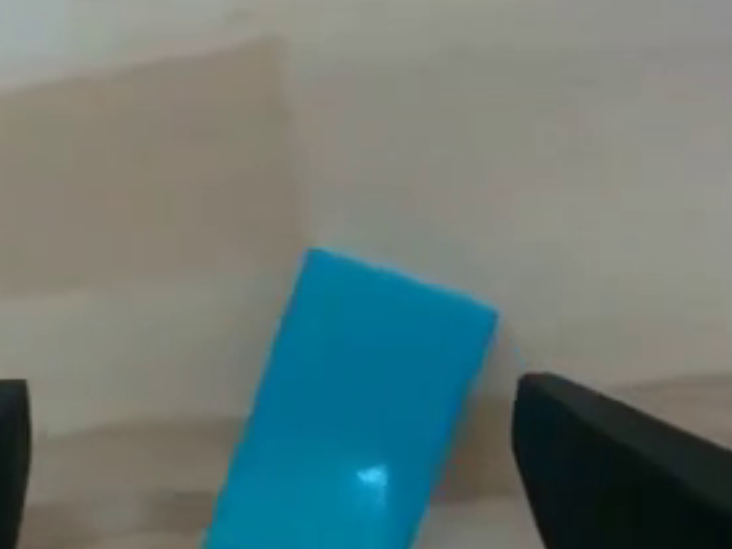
The light blue block at pixel (356, 438) is how far from the camera, in centimetres? Leave out the unit.

16.3

What depth would a depth sensor at the camera report for the spot at (682, 380), in centimetres? Leave out the unit.

17.2

Find the depth of the spot at (563, 388). Give it in centimetres. Leave out the unit.

10.6

i need the depth for the spot at (656, 250)
Give it in centimetres. Leave out the unit.

17.2

What's the camera depth reading for the spot at (271, 128), in centimetres? Leave out the unit.

17.7

Is the spot at (696, 484) in excess of 5 centimetres from the lens?

yes

At what distance from the camera does the spot at (499, 210) appear, in centimetres? Leave out the unit.

17.4

